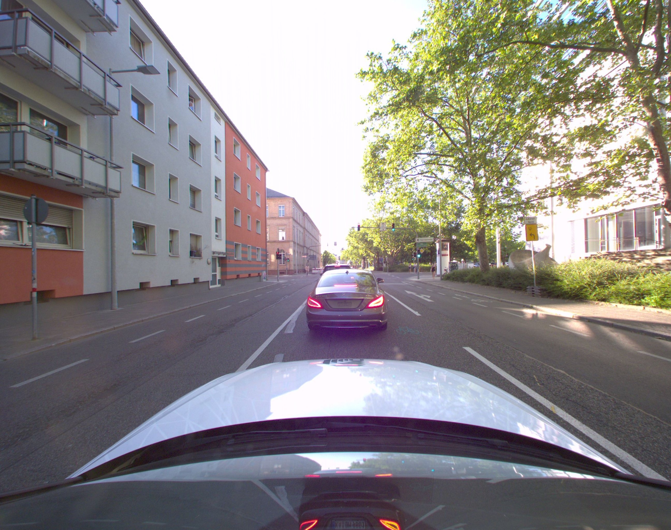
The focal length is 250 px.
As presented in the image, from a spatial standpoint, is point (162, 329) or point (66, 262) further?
point (66, 262)

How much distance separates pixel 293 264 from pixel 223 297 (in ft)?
105

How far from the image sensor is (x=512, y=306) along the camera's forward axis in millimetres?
9269

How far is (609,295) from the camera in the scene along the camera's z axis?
826 cm

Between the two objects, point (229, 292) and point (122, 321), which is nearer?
point (122, 321)

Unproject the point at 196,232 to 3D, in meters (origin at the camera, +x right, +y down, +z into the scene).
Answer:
(-8.39, -1.82, 14.67)

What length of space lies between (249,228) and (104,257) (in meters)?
14.5

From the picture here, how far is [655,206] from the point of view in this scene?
7.44 meters

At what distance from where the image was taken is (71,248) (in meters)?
8.18

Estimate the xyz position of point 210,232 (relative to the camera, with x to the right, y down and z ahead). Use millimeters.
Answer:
(-8307, -1986, 16067)

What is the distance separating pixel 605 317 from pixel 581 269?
404 cm

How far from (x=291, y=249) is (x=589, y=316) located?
40.9m

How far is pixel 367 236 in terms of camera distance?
186ft

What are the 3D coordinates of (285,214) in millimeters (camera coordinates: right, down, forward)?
(-9819, -8684, 44794)

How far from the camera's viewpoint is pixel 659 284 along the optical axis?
7.15 m

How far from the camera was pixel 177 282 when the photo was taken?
42.4ft

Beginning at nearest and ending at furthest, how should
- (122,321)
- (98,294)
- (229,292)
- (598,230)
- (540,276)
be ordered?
1. (122,321)
2. (98,294)
3. (540,276)
4. (229,292)
5. (598,230)

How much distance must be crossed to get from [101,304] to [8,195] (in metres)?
4.11

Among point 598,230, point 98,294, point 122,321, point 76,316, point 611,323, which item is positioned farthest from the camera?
point 598,230

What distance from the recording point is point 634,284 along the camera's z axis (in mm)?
7852

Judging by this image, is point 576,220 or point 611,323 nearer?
point 611,323

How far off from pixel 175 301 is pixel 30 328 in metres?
4.85

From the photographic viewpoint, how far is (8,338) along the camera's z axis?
5712mm
